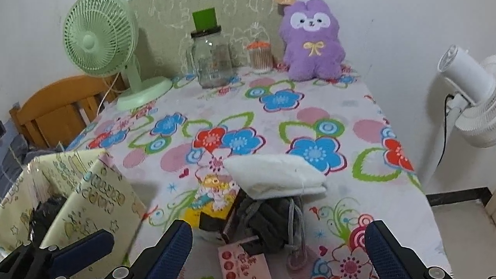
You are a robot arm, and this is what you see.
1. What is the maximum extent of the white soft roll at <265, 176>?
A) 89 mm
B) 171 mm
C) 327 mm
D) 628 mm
A) 89 mm
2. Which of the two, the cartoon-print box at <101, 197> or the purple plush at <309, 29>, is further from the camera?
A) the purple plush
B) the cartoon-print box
A) the purple plush
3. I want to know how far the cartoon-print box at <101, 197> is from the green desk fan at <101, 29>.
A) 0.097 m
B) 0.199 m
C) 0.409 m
C) 0.409 m
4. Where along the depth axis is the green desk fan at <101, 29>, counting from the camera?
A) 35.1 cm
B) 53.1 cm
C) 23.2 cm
A) 35.1 cm
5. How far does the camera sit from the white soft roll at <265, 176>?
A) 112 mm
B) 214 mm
B) 214 mm
